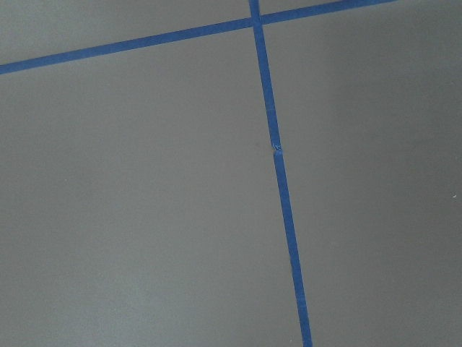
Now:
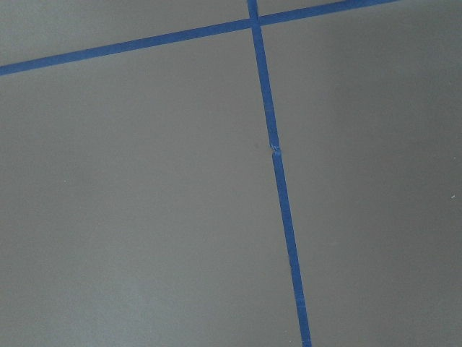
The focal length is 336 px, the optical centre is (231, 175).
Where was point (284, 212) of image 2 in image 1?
[285, 211]
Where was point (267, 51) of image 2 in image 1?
[268, 50]
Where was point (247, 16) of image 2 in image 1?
[249, 16]
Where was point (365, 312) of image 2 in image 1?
[366, 312]
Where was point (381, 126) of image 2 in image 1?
[382, 125]
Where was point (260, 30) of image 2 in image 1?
[261, 29]
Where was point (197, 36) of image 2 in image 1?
[198, 35]
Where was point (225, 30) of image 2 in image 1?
[226, 29]
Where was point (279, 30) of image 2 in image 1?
[280, 29]
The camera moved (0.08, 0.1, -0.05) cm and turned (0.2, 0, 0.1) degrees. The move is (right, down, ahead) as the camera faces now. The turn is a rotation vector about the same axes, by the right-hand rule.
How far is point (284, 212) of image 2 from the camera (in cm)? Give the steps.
In image 1: (285, 211)
Lens distortion: small
Without the rotation = (285, 211) rotated by (-0.2, 0, -0.1) degrees = (285, 212)
Shift in x = 285 - 284 = 1 px, too small to triangulate
Depth by eye: about 36.4 cm
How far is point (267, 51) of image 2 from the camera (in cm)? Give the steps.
In image 1: (268, 50)
Lens distortion: small
Without the rotation = (268, 50) rotated by (-0.2, 0, -0.1) degrees = (268, 51)
Shift in x = 268 - 267 = 1 px, too small to triangulate
Depth by eye: about 35.2 cm
